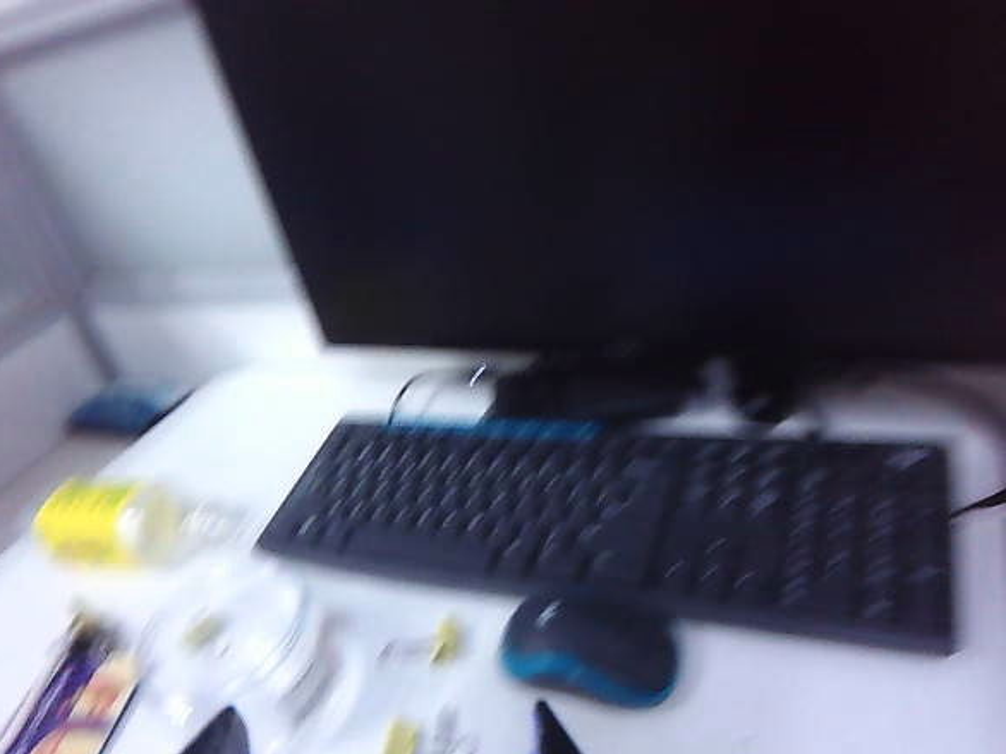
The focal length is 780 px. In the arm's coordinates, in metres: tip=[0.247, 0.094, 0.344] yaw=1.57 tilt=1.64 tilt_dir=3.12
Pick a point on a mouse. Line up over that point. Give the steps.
Mouse: at (599, 648)
Spot straight below the gripper: below the picture
Offset right in the picture ≈ 0.023 m
Offset up in the picture ≈ 0.233 m
Picture right, in the arm's axes = (cos(yaw), sin(yaw)) = (cos(1.57), sin(1.57)) = (0.001, 1.000)
Picture up, in the arm's axes = (-sin(yaw), cos(yaw)) = (-1.000, 0.001)
Move = offset right · picture right + offset up · picture up = 0.023 · (0.001, 1.000) + 0.233 · (-1.000, 0.001) = (-0.233, 0.023) m
Target = tip + move = (0.247, 0.094) + (-0.233, 0.023) = (0.014, 0.117) m
Length of the move = √((-0.233)² + 0.023²) = 0.234 m
Already lined up (within 0.02 m)? 0.234 ≥ 0.02, so no
